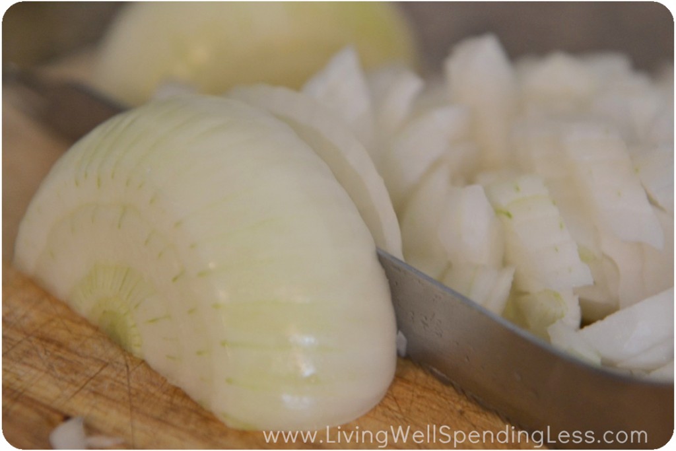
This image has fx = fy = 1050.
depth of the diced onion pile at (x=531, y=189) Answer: The camera sees the diced onion pile at (x=531, y=189) at a depth of 22.7 cm.
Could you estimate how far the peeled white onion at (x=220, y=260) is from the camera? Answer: Along the camera's viewing axis, the peeled white onion at (x=220, y=260) is 20.2 cm out.
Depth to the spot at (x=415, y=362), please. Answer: The camera is separated from the spot at (x=415, y=362) by 22.7 cm.
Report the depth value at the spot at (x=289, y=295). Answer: Along the camera's viewing axis, the spot at (x=289, y=295) is 20.1 cm out.
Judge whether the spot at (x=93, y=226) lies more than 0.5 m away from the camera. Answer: no
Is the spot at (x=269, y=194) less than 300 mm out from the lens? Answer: yes
